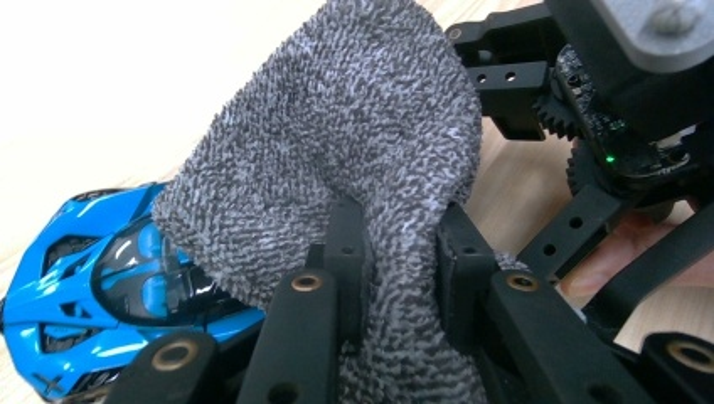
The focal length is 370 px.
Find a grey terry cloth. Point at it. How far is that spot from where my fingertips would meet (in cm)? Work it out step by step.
Where the fingertips would meet: at (388, 226), depth ≈ 11.4 cm
Grey terry cloth: at (337, 127), depth ≈ 9.5 cm
Forward = object depth - fingertip depth = 9.5 - 11.4 = -1.9 cm
Right of the fingertips ≈ -1.5 cm
Down from the fingertips ≈ -2.7 cm
Straight-line distance = sqrt(forward^2 + right^2 + down^2) = sqrt((-1.9)^2 + (-1.5)^2 + (-2.7)^2) = 3.6 cm
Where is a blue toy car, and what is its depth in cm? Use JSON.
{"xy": [101, 278], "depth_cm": 12.0}
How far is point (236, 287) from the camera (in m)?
0.094
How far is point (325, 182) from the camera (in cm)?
10.1
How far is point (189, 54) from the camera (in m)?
0.198
